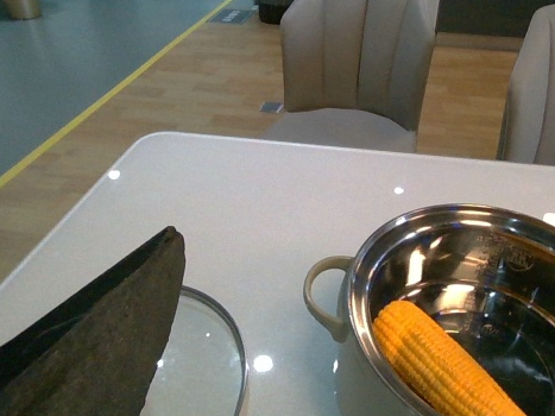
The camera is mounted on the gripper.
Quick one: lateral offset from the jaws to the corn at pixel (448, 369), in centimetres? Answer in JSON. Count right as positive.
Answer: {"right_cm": 7.3}
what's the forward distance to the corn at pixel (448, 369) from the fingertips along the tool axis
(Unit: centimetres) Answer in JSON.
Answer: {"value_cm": 13.7}
